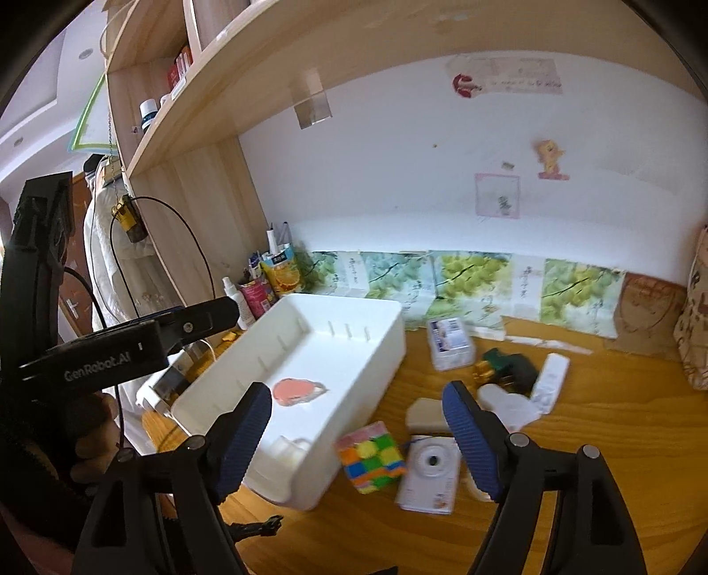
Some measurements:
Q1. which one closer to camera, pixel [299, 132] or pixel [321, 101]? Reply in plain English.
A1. Pretty sure it's pixel [321, 101].

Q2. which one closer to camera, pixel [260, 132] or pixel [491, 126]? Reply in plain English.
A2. Pretty sure it's pixel [491, 126].

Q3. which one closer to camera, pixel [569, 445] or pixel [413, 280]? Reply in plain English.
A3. Pretty sure it's pixel [569, 445].

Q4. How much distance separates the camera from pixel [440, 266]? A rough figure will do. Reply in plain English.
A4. Depth: 490 millimeters.

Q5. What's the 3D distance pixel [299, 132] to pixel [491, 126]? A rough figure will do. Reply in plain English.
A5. My estimate is 364 millimeters.

